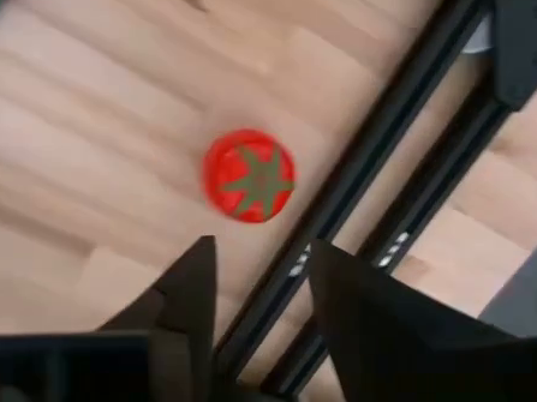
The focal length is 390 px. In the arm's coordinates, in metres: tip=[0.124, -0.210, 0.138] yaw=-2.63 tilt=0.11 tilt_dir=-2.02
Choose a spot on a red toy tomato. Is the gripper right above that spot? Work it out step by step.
Red toy tomato: pixel (246, 166)
Where the gripper would land: (223, 165)
Error right in the picture ~ 0.013 m
Error up in the picture ~ 0.000 m
Picture right, in the arm's axes = (cos(yaw), sin(yaw)) = (cos(-2.63), sin(-2.63)) = (-0.872, -0.490)
Picture up, in the arm's axes = (-sin(yaw), cos(yaw)) = (0.490, -0.872)
Move = error right * picture right + error up * picture up = 0.013 * (-0.872, -0.490) + 0.000 * (0.490, -0.872) = (-0.011, -0.006) m
New position = tip + move = (0.124, -0.210) + (-0.011, -0.006) = (0.113, -0.216) m
Length of the move = sqrt((-0.011)**2 + (-0.006)**2) = 0.013 m
Lined up (within 0.02 m)? 0.013 < 0.02, so yes
